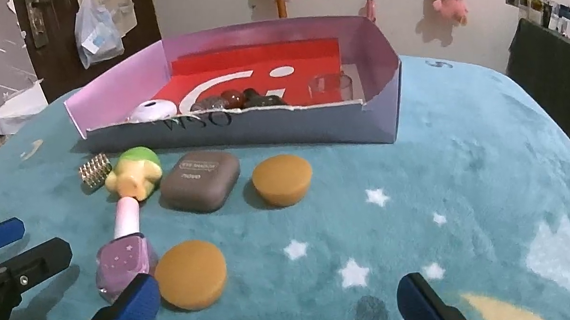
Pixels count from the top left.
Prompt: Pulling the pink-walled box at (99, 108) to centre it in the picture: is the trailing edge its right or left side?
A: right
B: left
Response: B

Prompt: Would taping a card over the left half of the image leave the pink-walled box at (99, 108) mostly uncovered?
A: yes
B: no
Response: B

